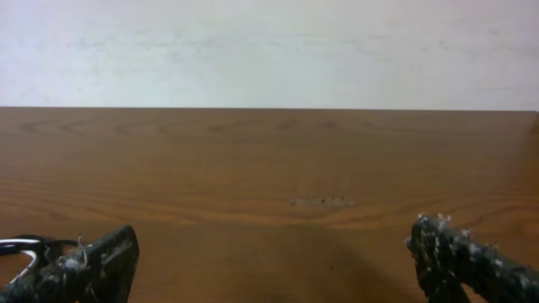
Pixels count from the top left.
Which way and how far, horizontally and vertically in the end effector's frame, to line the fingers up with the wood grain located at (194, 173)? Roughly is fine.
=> Shift 0.11 m left and 0.13 m down.
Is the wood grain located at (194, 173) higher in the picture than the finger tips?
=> Yes.
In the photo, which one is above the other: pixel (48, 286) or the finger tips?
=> In the photo, the finger tips are above pixel (48, 286).
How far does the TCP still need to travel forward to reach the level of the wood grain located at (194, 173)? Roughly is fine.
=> 0.28 m ahead.
